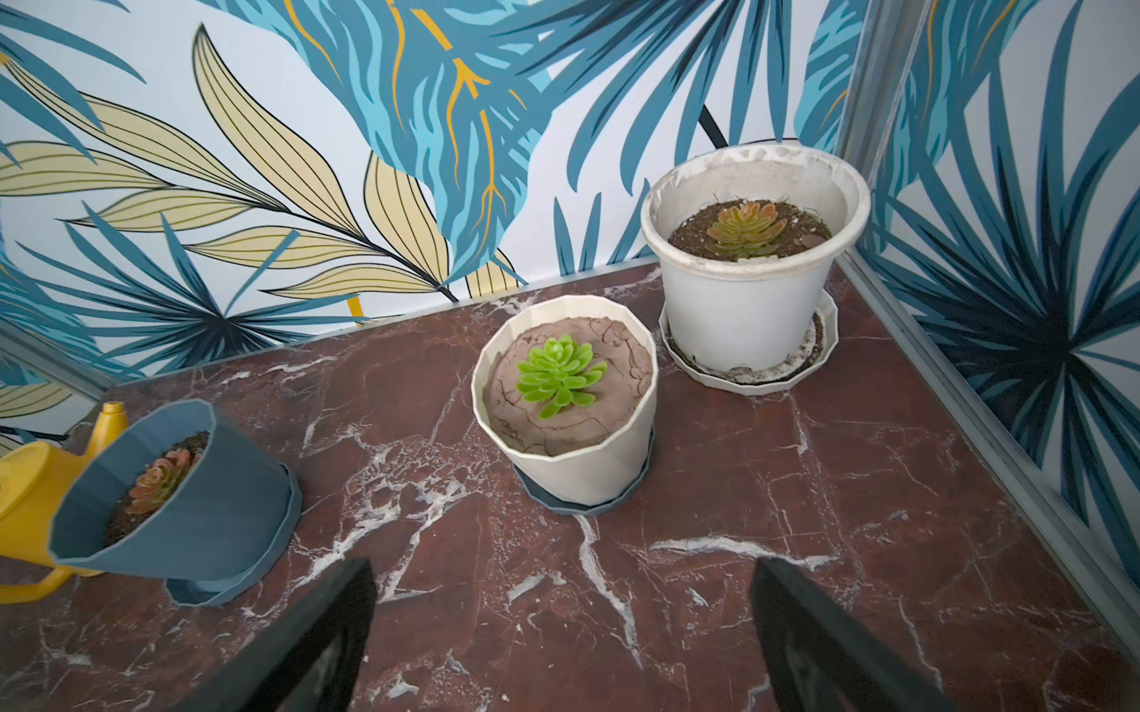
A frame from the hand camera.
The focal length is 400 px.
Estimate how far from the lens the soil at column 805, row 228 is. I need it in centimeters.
Around 35.0 cm.
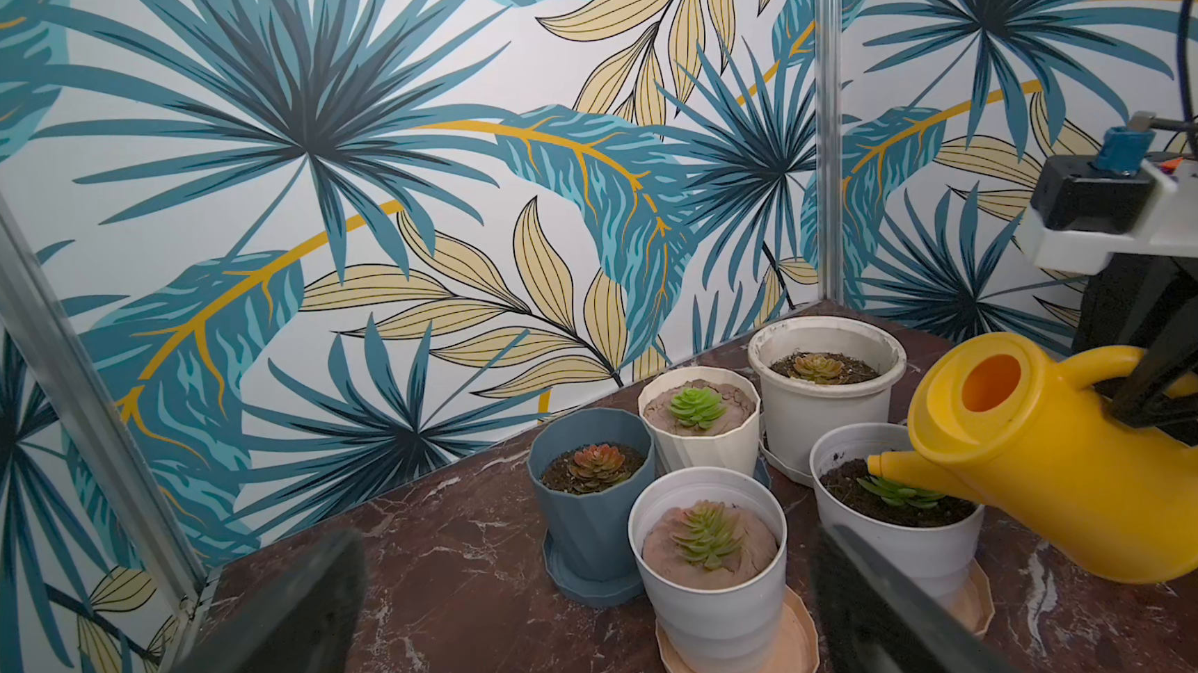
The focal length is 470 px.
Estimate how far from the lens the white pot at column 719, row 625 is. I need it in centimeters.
Around 34.9 cm.
